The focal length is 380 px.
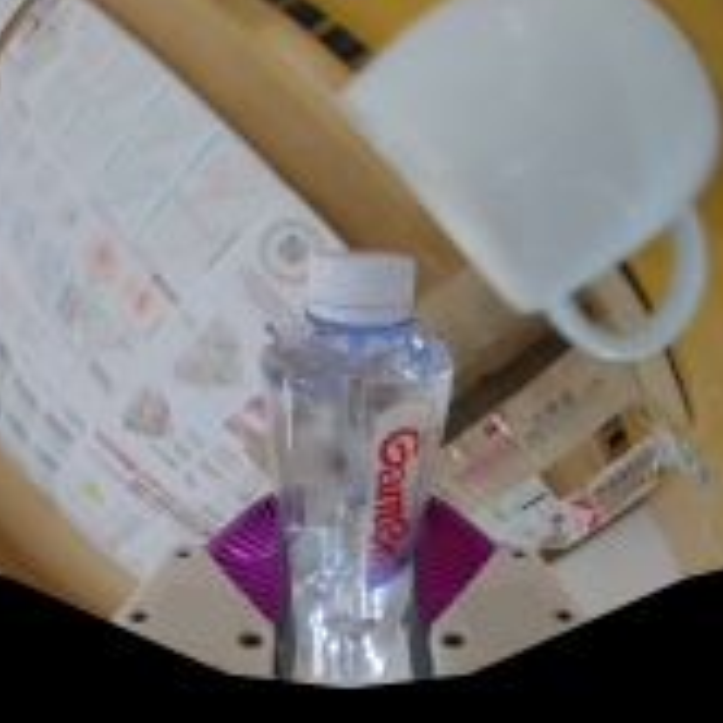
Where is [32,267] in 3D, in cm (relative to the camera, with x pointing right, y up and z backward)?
(-61.3, 16.6, -48.9)

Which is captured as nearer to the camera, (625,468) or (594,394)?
(594,394)

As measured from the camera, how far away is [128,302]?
1.700 ft

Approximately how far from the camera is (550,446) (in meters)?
0.352

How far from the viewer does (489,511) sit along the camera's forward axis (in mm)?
699

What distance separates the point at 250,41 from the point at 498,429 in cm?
55.3

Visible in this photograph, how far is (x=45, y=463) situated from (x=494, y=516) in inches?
45.09

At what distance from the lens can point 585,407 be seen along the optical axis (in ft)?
1.080

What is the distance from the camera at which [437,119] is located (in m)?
0.065

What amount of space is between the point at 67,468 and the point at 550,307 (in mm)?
1078

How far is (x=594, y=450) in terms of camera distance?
2.130 feet

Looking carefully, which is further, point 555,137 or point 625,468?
point 625,468

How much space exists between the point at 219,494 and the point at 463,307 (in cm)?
61.6

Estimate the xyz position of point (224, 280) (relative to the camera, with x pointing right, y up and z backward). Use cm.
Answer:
(-18.9, 11.0, -49.4)

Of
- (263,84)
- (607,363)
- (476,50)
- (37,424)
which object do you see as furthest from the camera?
(37,424)

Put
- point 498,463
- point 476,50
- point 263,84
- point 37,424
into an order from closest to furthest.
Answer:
1. point 476,50
2. point 498,463
3. point 263,84
4. point 37,424

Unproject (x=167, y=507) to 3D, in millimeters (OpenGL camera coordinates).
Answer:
(-440, -341, -747)

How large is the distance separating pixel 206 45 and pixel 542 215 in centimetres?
55.1

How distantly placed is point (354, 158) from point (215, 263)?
0.766ft

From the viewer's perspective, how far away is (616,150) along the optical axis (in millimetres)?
61

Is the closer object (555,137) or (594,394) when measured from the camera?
(555,137)

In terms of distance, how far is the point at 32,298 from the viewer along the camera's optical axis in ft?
1.702

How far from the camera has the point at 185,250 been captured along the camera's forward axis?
1.565 ft
